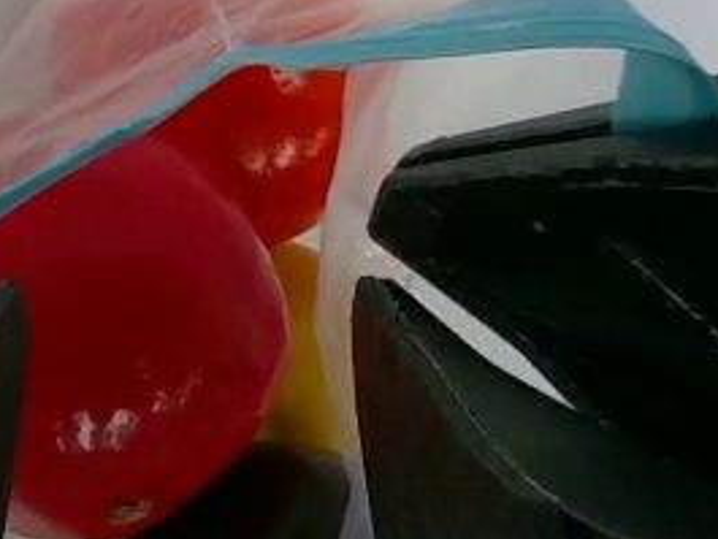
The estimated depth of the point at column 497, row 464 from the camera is 8.7 cm.
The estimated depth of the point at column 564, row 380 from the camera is 15.1 cm.
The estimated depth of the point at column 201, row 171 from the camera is 21.5 cm.
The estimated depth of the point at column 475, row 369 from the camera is 11.1 cm.
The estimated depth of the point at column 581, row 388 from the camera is 15.0 cm.
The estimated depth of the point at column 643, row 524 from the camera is 7.3 cm.
